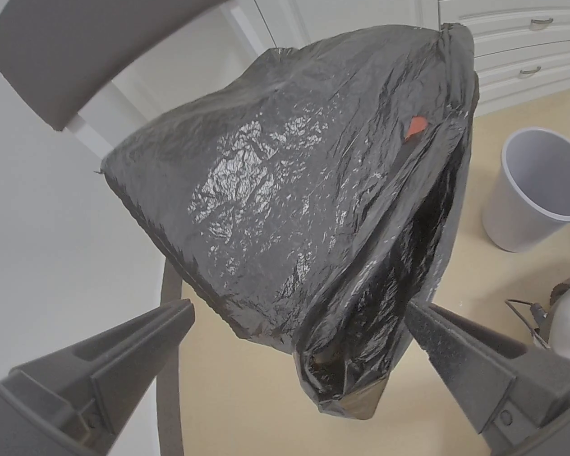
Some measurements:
Query: How far into the scene is the surface at (445, 71), counting from the camera? Reply in plain English.
Result: Close to 15.7 centimetres.
Query: How far into the scene is the surface at (188, 155), counting from the camera? Reply in plain English.
Result: Close to 21.3 centimetres.
Query: How far into the scene is the surface at (95, 228), counting from the camera? Reply in plain English.
Result: Close to 55.3 centimetres.
Query: How far into the scene is the surface at (234, 387), counting from the camera? Reply in plain English.
Result: Close to 60.0 centimetres.
Query: How far into the scene is the surface at (108, 290), counting from the camera? Reply in plain English.
Result: Close to 55.3 centimetres.
Query: How far into the scene is the surface at (313, 194), counting from the camera? Reply in plain English.
Result: Close to 18.5 centimetres.
